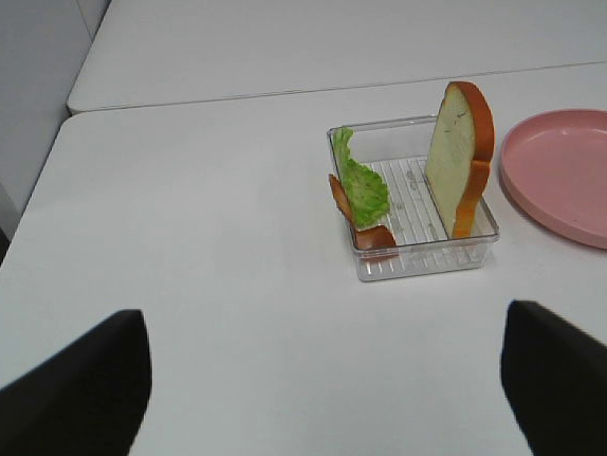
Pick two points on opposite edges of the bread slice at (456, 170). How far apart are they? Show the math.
True size ~ 14.0 cm
Endpoints: (444, 226), (476, 87)
Apparent size = sqrt((476 - 444)**2 + (226 - 87)**2) = 143 px
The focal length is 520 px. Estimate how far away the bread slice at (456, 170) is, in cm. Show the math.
Depth = focal length * true size / apparent size = 520 * 14.0 / 143 = 50.9 cm
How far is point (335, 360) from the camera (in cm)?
43.6
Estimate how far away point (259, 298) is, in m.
0.482
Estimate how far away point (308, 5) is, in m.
0.920
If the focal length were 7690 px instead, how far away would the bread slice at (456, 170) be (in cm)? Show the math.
Depth = focal length * true size / apparent size = 7690 * 14.0 / 143 = 752.9 cm
